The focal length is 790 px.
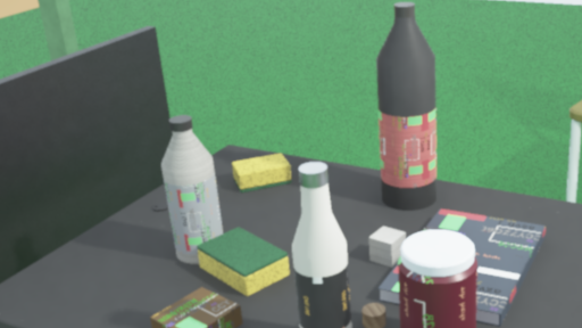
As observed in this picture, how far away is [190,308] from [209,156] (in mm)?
224

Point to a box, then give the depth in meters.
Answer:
(197,321), 0.954 meters

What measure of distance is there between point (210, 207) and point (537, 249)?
456 mm

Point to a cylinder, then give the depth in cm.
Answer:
(374,317), 94.1 cm

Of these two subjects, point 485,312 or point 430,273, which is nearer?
point 430,273

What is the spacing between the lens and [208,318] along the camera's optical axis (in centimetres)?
95.8

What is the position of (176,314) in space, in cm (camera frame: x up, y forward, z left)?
(-18.2, 97.1, 13.7)

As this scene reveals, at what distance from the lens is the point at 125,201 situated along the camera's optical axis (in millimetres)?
1540

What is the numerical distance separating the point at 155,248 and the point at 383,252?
0.343 meters

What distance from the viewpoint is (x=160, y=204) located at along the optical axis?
4.320 ft

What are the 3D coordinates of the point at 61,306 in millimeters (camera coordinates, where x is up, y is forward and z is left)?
(-187, 1066, 298)

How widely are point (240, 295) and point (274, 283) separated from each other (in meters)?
0.050

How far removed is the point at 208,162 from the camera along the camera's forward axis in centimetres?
109.7

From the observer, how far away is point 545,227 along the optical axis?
3.620ft

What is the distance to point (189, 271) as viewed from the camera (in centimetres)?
111.8

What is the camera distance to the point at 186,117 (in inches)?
42.88

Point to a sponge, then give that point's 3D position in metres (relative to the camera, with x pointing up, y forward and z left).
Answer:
(243, 261), at (-0.129, 1.060, 0.062)

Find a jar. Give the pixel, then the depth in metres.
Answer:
(438, 298), 0.828 metres

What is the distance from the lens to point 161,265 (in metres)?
1.140
